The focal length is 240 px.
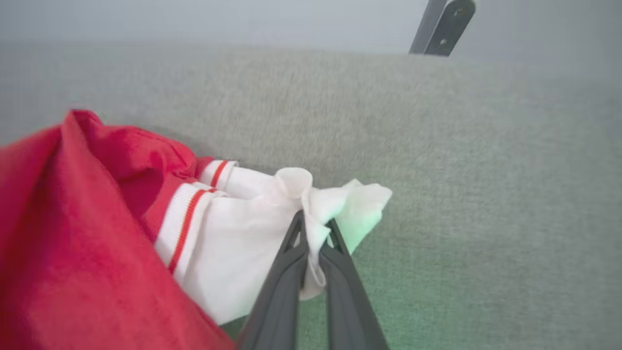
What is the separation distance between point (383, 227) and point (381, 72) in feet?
0.455

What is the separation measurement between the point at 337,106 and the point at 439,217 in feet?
0.379

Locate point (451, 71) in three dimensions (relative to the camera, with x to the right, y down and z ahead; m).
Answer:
(0.125, -0.091, 0.208)

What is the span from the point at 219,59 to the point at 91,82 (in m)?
0.121

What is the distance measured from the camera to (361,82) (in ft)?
0.695

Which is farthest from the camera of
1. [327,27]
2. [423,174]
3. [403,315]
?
[327,27]

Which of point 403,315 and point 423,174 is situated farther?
point 423,174

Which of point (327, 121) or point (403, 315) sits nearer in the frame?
point (403, 315)

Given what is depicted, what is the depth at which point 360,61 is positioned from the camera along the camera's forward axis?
0.724 ft

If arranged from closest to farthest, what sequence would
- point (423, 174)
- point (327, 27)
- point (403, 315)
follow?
point (403, 315) < point (423, 174) < point (327, 27)

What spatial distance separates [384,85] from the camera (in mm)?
211

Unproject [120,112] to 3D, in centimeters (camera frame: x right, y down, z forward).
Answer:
(-16.4, -5.4, 20.3)

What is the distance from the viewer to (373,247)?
0.158m

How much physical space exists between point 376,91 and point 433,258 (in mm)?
139

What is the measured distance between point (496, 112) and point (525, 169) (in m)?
0.055

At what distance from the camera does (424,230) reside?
6.39 inches

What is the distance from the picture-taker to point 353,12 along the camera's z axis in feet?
1.085

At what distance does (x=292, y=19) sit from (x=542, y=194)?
35.4 centimetres

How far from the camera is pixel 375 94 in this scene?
20.8cm

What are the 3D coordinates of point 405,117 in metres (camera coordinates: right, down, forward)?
(0.079, -0.047, 0.199)

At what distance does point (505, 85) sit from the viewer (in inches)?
7.80

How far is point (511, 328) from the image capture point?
142 millimetres

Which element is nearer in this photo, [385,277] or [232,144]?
[385,277]
